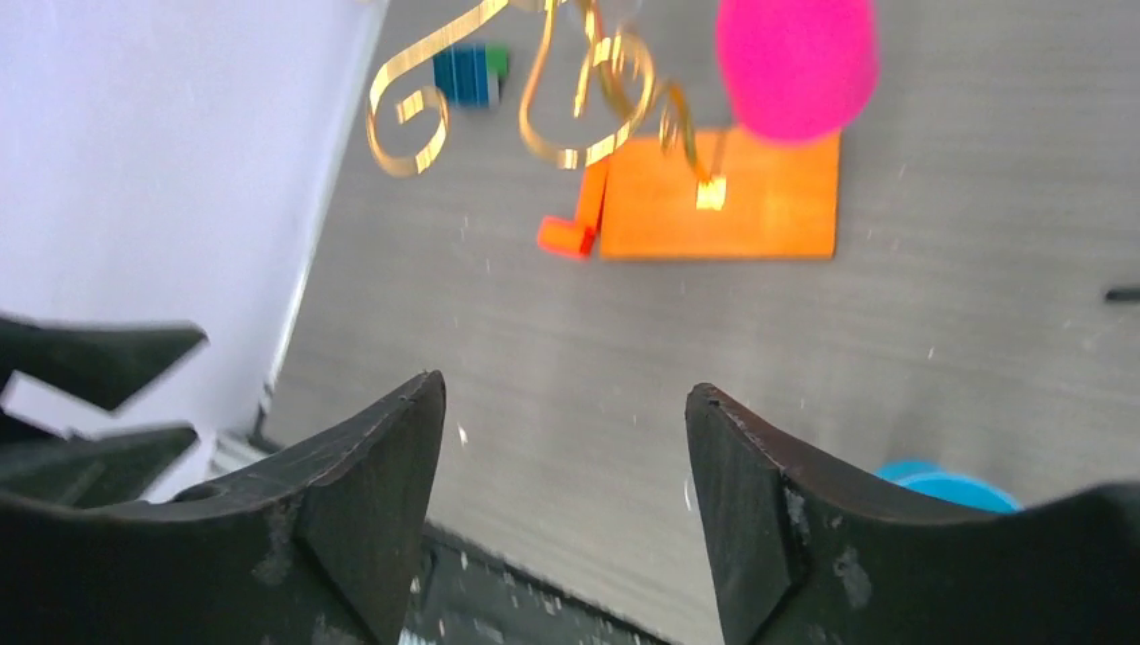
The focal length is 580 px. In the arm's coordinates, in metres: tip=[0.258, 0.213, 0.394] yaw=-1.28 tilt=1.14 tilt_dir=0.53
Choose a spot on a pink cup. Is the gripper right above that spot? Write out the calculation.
Pink cup: at (797, 53)
Going straight down, the gripper lands at: (778, 427)
Gap right in the image: about 0.054 m
Gap up in the image: about 0.174 m
Image right, in the arm's axes = (cos(yaw), sin(yaw)) = (cos(-1.28), sin(-1.28)) = (0.287, -0.958)
Image up, in the arm's axes = (-sin(yaw), cos(yaw)) = (0.958, 0.287)
Move = gap right * image right + gap up * image up = 0.054 * (0.287, -0.958) + 0.174 * (0.958, 0.287) = (0.182, -0.002) m
Goal = tip + move = (0.258, 0.213) + (0.182, -0.002) = (0.440, 0.211) m
Distance to move = sqrt(0.182^2 + (-0.002)^2) = 0.182 m
Lined up (within 0.02 m)? 0.182 >= 0.02, so no
